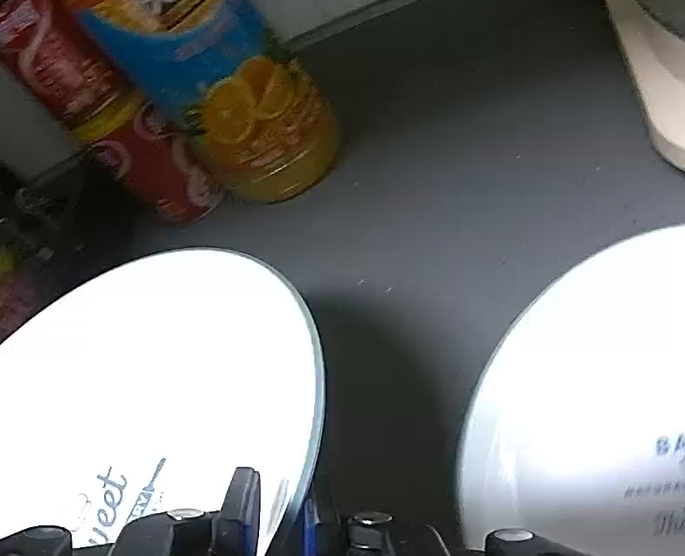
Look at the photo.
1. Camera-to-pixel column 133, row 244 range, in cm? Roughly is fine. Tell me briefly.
The camera is 44 centimeters from pixel column 133, row 244.
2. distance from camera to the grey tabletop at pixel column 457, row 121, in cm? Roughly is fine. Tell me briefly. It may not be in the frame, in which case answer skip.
Roughly 36 centimeters from the viewpoint.
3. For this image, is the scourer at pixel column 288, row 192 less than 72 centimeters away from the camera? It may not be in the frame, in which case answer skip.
skip
